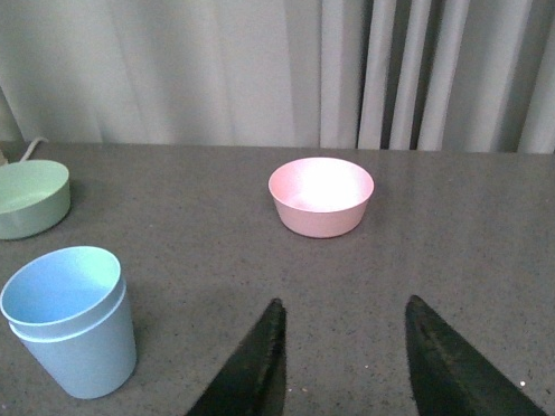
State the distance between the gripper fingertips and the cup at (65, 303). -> 31.4 cm
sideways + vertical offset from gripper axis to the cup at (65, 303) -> left 19.6 cm, then down 16.5 cm
